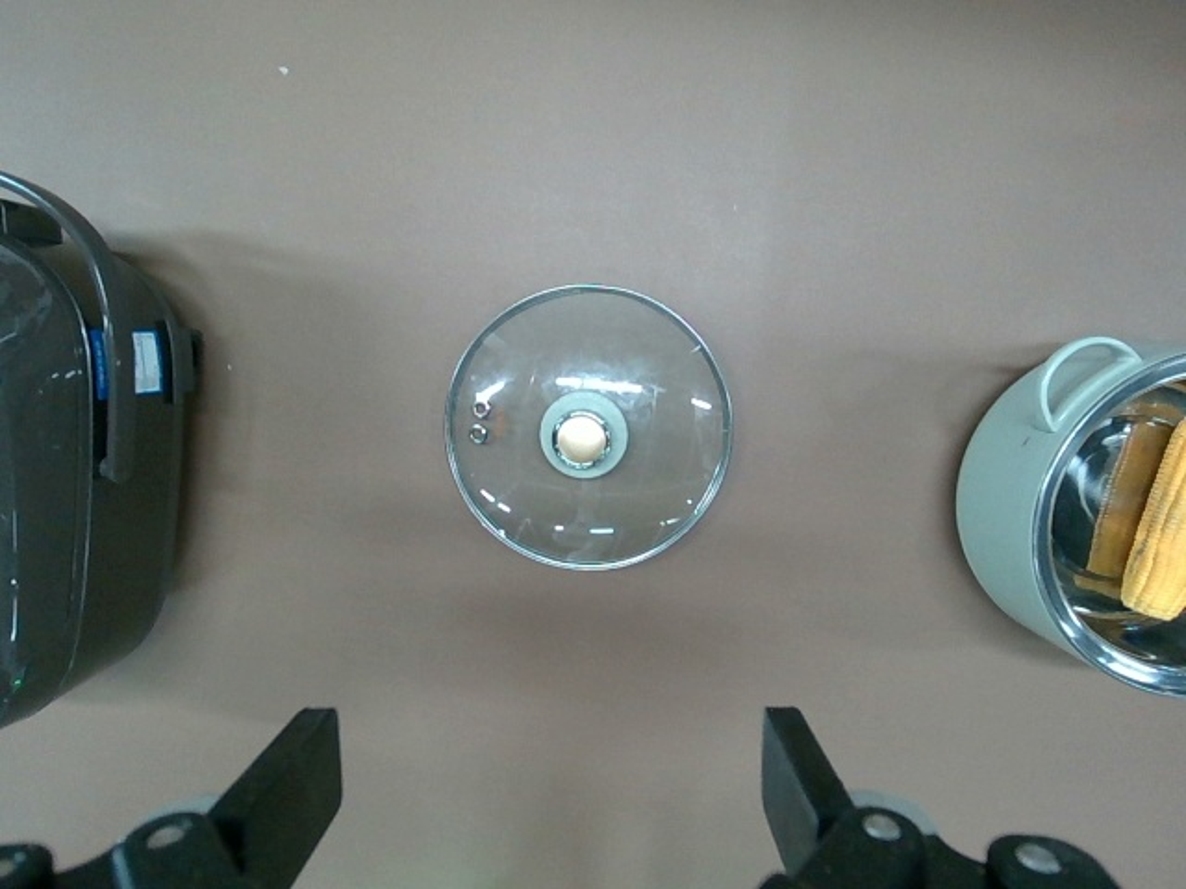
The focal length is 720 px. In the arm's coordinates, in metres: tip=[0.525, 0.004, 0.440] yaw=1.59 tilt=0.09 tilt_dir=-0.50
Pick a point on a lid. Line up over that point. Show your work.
Lid: pixel (590, 412)
Spot straight below the gripper: (609, 446)
Gap right in the picture ≈ -0.013 m
Gap up in the picture ≈ 0.026 m
Picture right, in the arm's axes = (cos(yaw), sin(yaw)) = (cos(1.59), sin(1.59)) = (-0.019, 1.000)
Picture up, in the arm's axes = (-sin(yaw), cos(yaw)) = (-1.000, -0.019)
Move = gap right · picture right + gap up · picture up = -0.013 · (-0.019, 1.000) + 0.026 · (-1.000, -0.019) = (-0.026, -0.013) m
Target = tip + move = (0.525, 0.004) + (-0.026, -0.013) = (0.499, -0.009) m
Length of the move = √((-0.026)² + (-0.013)²) = 0.029 m
Lined up to begin with (within 0.02 m)? 0.029 ≥ 0.02, so no
